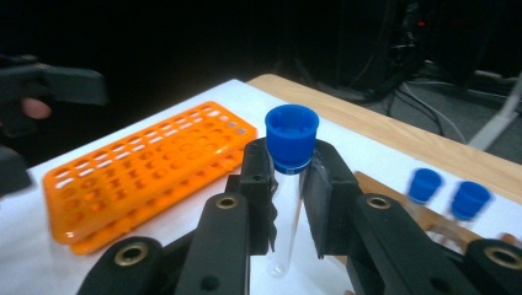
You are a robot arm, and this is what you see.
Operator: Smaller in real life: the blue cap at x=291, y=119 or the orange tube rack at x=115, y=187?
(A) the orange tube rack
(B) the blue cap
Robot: B
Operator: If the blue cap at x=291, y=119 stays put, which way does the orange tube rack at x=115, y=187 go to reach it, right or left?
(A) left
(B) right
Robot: B
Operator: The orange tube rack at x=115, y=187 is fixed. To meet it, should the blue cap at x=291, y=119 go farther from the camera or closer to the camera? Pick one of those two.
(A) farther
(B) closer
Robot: A
